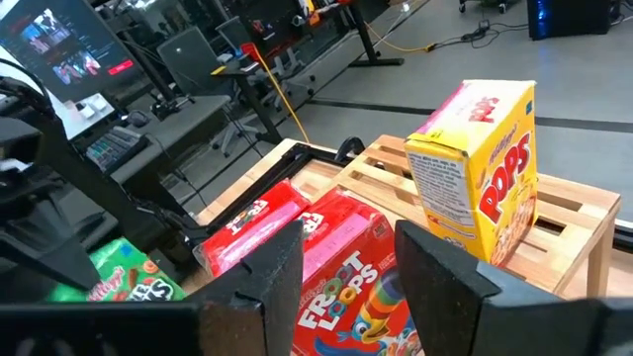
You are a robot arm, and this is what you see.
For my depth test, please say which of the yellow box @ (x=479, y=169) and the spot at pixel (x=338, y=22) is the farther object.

the spot at pixel (x=338, y=22)

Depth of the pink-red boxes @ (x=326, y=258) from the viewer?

5.9 inches

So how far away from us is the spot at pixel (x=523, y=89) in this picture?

7.0 inches

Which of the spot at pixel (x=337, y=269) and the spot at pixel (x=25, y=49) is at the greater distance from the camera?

the spot at pixel (x=25, y=49)

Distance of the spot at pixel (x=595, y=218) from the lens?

9.1 inches

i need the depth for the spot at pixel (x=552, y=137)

64.4 inches

